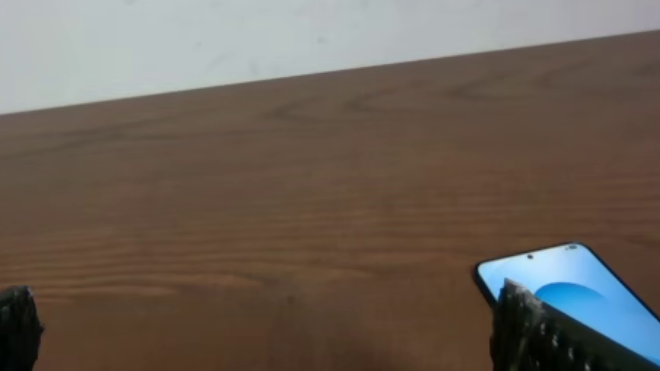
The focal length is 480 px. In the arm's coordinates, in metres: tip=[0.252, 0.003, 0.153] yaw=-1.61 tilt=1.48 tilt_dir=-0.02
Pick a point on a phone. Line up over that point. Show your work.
Phone: at (560, 272)
Going straight down, the gripper lands: below the image
Offset right in the image: about 0.150 m
Offset up in the image: about 0.140 m
Image right, in the arm's axes = (cos(yaw), sin(yaw)) = (cos(-1.61), sin(-1.61)) = (-0.039, -0.999)
Image up, in the arm's axes = (-sin(yaw), cos(yaw)) = (0.999, -0.039)
Move = offset right * image right + offset up * image up = 0.150 * (-0.039, -0.999) + 0.140 * (0.999, -0.039) = (0.134, -0.155) m
Goal = tip + move = (0.252, 0.003) + (0.134, -0.155) = (0.386, -0.152) m
Length of the move = sqrt(0.134^2 + (-0.155)^2) = 0.205 m
Lined up already (within 0.02 m)? 0.205 >= 0.02, so no
